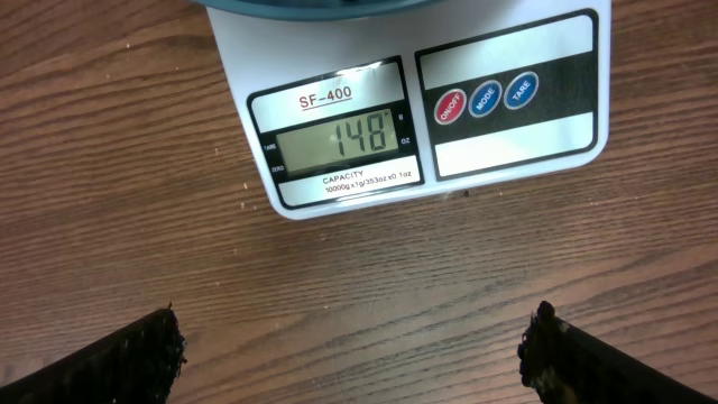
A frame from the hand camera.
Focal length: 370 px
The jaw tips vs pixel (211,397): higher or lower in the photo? The jaw tips are higher in the photo.
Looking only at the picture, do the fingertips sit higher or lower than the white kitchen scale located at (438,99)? The fingertips are lower in the picture.
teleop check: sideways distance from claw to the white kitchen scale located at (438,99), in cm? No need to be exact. The side offset from the fingertips to the white kitchen scale works out to 3cm to the right.
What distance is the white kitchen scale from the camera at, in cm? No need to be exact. The white kitchen scale sits 15cm from the camera.
